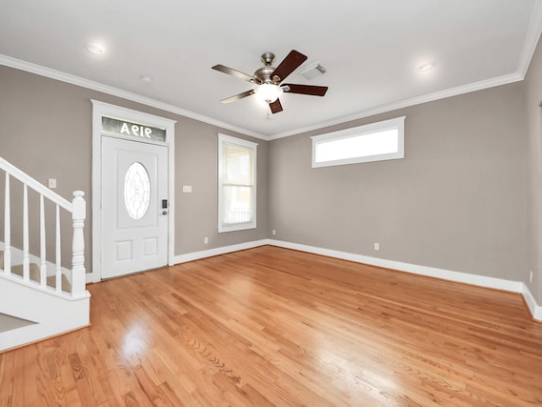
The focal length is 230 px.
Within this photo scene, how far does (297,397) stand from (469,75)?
4003 millimetres

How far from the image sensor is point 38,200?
292 centimetres

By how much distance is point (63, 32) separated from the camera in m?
2.30

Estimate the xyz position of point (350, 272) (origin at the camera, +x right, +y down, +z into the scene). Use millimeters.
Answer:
(1307, 1131, 3834)

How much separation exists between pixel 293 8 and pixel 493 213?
3.50m

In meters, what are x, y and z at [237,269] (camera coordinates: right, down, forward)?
(-0.56, 1.11, 3.95)

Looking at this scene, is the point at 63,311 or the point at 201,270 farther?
the point at 201,270

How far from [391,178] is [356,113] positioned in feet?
4.46

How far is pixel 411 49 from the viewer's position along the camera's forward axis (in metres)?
2.48

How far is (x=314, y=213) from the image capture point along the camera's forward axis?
199 inches

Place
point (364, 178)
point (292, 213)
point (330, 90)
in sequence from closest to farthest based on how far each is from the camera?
1. point (330, 90)
2. point (364, 178)
3. point (292, 213)

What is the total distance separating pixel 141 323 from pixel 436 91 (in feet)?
15.7

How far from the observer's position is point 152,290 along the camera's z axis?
9.98 ft

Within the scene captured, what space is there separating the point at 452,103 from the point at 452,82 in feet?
1.14

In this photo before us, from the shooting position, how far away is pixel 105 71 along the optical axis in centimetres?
299

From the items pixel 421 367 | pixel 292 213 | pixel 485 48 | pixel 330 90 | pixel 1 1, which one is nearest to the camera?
pixel 421 367

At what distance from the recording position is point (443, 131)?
3482 mm

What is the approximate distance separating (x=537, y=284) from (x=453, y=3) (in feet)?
9.06

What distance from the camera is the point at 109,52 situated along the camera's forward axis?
260 centimetres

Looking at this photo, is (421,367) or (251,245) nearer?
(421,367)

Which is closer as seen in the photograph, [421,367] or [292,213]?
[421,367]

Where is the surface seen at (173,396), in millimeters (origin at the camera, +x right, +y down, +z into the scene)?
(-585, 1162, 1412)

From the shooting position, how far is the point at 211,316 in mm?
2369
